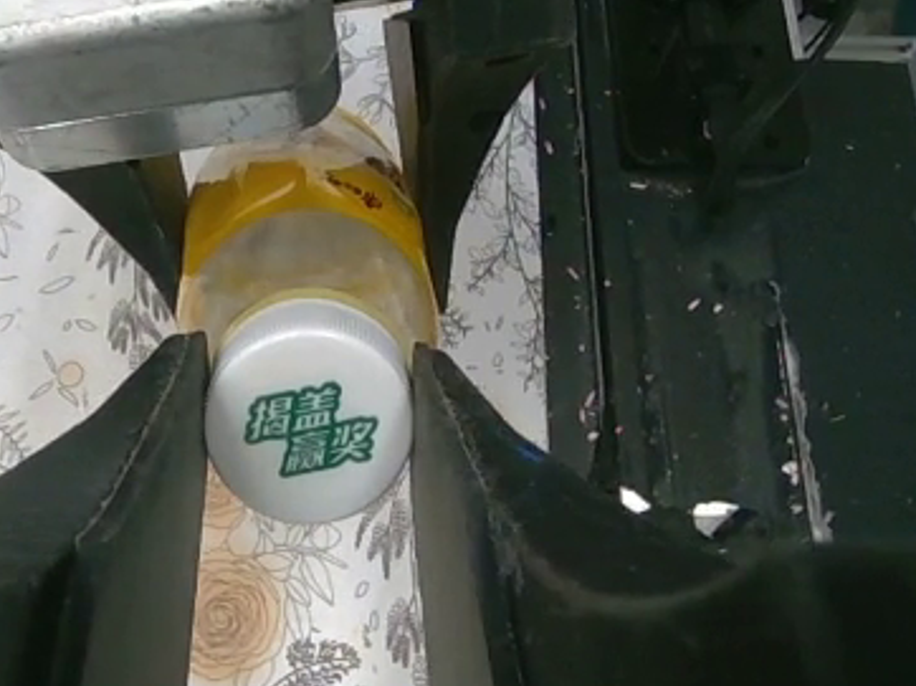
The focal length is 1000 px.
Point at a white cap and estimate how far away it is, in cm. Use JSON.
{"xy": [309, 416], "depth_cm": 13.5}
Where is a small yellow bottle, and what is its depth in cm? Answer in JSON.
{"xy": [309, 299], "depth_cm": 14.0}
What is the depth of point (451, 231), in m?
0.230
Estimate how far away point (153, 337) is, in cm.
35.7
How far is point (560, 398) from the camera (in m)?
0.349
